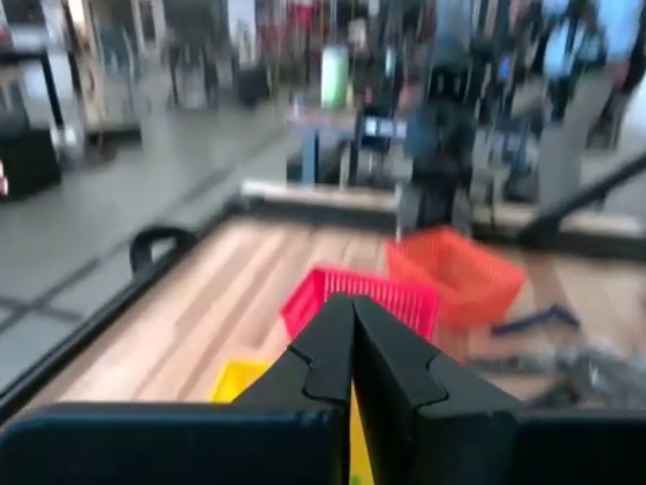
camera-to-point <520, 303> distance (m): 0.58
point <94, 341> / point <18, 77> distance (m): 3.98
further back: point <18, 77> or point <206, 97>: point <206, 97>
